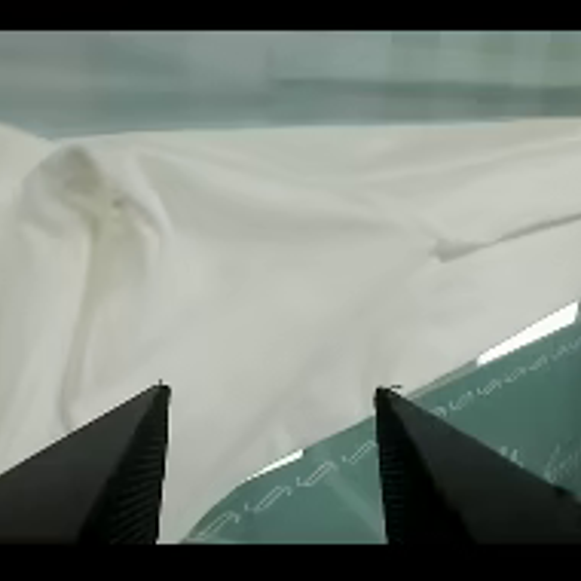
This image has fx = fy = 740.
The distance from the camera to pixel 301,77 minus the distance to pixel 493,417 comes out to -19.6 centimetres.
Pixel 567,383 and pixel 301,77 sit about 37.9 centimetres from each other.
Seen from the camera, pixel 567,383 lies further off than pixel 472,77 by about 18.5 centimetres.
